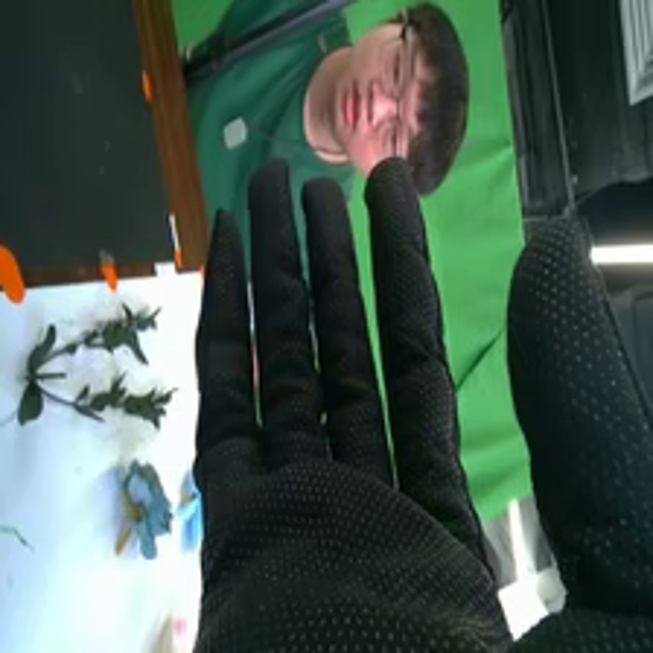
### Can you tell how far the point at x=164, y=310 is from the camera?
It's about 13.2 inches away.

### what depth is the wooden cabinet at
I don't see a wooden cabinet.

